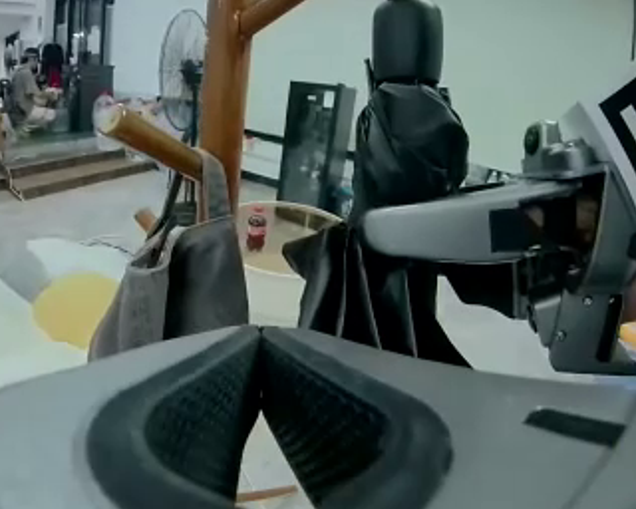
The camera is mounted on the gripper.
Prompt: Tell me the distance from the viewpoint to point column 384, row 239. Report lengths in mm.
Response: 148 mm

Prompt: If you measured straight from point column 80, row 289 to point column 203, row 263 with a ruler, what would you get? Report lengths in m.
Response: 1.148 m

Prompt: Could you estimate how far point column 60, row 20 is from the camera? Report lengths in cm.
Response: 360.9 cm

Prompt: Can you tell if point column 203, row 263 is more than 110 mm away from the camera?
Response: yep

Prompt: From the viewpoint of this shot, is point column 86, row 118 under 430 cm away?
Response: yep

